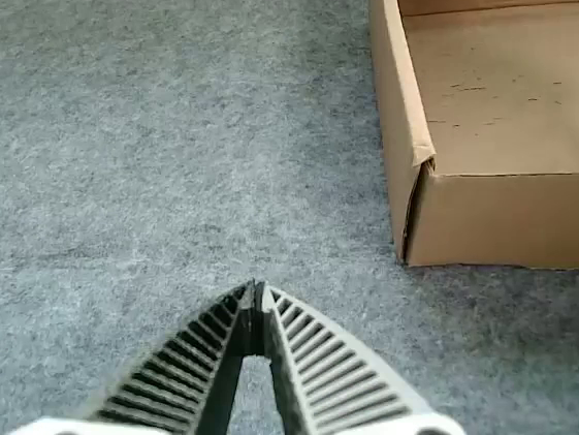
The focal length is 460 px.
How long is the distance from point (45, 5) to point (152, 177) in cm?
20.8

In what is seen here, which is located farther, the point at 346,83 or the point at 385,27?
the point at 346,83

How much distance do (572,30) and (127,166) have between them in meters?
0.253

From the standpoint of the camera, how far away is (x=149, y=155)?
244mm

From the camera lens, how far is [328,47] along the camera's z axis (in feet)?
0.920

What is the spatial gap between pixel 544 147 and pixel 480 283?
8.0cm

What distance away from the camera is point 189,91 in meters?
0.270

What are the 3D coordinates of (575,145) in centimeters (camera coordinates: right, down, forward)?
(13.1, -3.3, 21.7)

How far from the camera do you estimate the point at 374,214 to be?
0.207 metres

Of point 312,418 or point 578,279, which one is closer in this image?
point 312,418

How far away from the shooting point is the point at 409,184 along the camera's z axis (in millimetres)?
154

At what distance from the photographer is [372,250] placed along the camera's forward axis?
19.6 centimetres

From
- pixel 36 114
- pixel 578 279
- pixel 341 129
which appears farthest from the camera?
pixel 36 114

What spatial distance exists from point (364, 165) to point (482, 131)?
59 mm

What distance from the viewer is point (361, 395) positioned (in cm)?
8.7

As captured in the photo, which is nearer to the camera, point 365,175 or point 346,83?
point 365,175

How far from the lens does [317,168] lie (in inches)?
8.90

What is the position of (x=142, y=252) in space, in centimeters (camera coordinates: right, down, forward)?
(-6.6, 1.6, 20.8)

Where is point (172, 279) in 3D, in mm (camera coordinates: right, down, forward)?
(-50, 27, 199)

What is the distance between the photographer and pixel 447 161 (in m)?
0.218

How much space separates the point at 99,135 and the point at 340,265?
155 millimetres

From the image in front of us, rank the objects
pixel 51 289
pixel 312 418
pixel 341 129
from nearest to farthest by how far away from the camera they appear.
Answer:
pixel 312 418 → pixel 51 289 → pixel 341 129

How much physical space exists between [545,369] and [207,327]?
12.4 cm
